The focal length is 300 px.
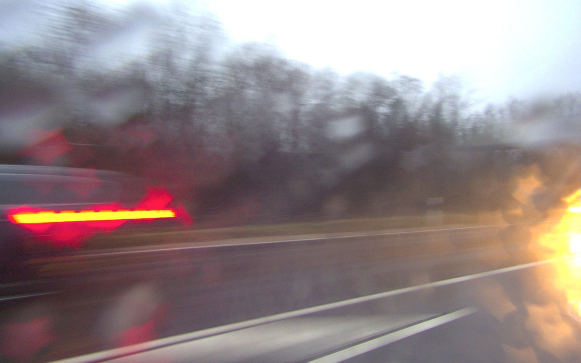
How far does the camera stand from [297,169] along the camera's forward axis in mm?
19400

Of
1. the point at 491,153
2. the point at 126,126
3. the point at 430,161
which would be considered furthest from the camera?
the point at 491,153

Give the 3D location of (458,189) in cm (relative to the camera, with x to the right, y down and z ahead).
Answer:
(1158, 42, 2079)

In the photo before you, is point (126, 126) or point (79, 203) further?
point (126, 126)

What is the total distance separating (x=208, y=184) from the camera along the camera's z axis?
12.8 metres

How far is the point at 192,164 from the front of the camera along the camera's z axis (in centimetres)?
1359

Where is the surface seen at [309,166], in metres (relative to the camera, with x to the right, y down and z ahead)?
(1.14, -1.13, 20.44)

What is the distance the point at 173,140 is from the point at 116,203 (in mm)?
10521

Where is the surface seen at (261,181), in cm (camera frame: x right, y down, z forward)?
(-170, -11, 1625)

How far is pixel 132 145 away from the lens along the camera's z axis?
1377 centimetres

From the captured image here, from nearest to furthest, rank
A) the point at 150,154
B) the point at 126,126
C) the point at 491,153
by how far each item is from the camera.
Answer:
the point at 126,126 → the point at 150,154 → the point at 491,153

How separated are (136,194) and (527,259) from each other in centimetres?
710

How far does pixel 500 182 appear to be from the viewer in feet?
71.1

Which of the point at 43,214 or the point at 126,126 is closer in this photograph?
the point at 43,214

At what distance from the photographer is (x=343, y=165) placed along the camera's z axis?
72.4 feet

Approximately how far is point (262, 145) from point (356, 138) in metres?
5.85

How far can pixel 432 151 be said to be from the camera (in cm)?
1978

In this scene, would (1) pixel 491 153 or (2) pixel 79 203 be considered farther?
(1) pixel 491 153

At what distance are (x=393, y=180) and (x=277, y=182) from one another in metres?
9.45

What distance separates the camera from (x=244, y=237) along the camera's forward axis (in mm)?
8317

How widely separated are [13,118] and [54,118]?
160 cm

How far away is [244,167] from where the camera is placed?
16.7 metres

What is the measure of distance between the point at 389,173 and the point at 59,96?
1852 cm
